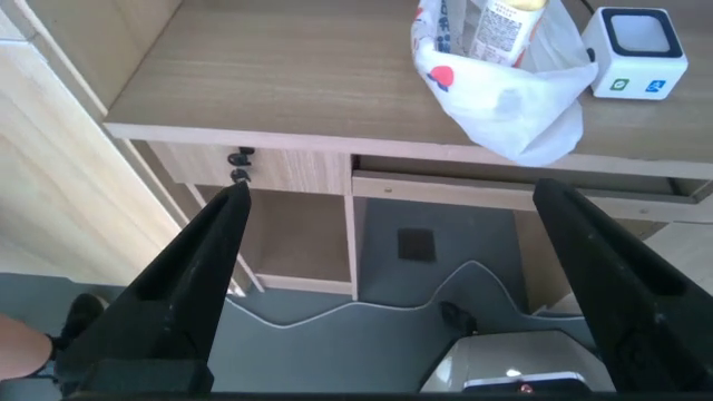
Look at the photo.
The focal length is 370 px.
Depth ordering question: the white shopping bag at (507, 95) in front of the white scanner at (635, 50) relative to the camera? Yes.
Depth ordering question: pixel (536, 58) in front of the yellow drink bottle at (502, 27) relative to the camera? No.
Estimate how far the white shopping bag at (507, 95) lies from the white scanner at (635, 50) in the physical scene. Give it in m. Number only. 0.225
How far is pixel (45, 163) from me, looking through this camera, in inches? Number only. 22.4
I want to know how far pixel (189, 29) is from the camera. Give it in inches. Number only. 23.2
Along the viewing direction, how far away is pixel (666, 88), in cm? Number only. 48.5
